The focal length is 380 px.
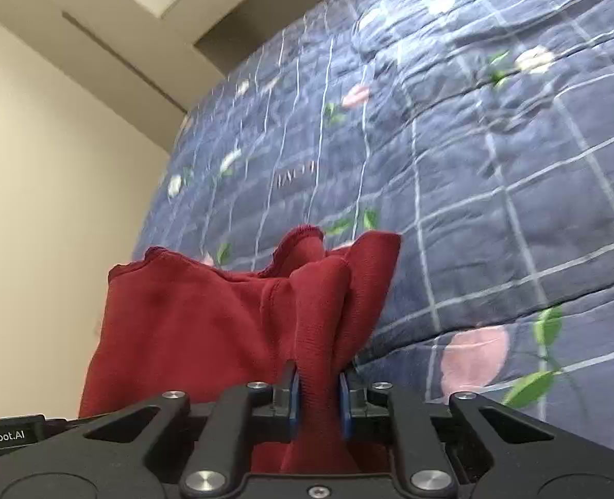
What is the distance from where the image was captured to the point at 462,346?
20.9 cm

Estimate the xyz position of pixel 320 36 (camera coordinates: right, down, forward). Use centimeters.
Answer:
(2.5, -44.7, 72.1)

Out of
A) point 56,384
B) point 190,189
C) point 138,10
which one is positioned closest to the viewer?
point 190,189

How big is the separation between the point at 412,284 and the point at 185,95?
1.670 m

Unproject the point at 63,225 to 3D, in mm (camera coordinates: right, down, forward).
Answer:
(-965, -110, 1307)

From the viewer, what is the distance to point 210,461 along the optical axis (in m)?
0.059

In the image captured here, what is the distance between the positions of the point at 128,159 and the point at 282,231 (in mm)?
1557

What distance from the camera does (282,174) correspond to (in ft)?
1.599

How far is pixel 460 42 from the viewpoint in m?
0.360

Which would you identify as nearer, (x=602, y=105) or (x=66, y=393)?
(x=602, y=105)

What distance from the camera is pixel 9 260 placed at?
108.0cm

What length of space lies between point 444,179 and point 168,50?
1563mm

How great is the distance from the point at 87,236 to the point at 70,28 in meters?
0.968

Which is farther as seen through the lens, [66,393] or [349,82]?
[66,393]

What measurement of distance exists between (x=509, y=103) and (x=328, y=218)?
204 mm

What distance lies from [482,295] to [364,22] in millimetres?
571

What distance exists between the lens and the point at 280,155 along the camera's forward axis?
1.714ft

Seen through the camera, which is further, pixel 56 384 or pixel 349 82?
pixel 56 384

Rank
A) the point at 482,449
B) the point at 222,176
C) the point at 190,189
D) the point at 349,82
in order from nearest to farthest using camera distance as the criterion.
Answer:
the point at 482,449
the point at 349,82
the point at 222,176
the point at 190,189

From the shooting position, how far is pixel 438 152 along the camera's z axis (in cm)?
30.5

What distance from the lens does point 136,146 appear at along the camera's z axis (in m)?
1.731

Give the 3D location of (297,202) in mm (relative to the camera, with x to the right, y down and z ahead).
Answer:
(-10, -52, 430)

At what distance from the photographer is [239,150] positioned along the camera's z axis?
63.2 cm
